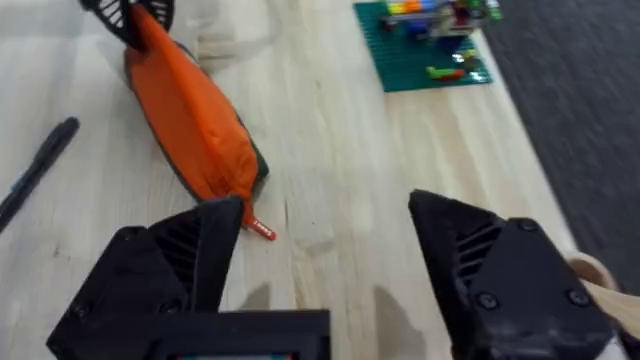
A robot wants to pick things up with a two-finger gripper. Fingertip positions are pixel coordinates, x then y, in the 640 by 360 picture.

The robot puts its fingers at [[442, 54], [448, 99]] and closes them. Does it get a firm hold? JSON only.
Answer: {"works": false, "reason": "blocked"}

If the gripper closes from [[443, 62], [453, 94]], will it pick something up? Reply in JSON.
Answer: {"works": false, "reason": "blocked"}

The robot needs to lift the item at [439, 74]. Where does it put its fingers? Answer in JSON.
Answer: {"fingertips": [[417, 77], [472, 75]]}

